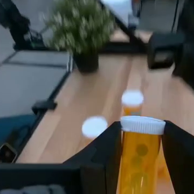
Along the viewing direction, how far away is pixel x=18, y=128?

16.0 in

Can you tell me whether pixel x=108, y=94 or the orange medicine bottle near x=139, y=152 is closer to the camera?

the orange medicine bottle near x=139, y=152

What's the 3D distance pixel x=108, y=94 to the orange medicine bottle near x=139, y=152?

14.8 in

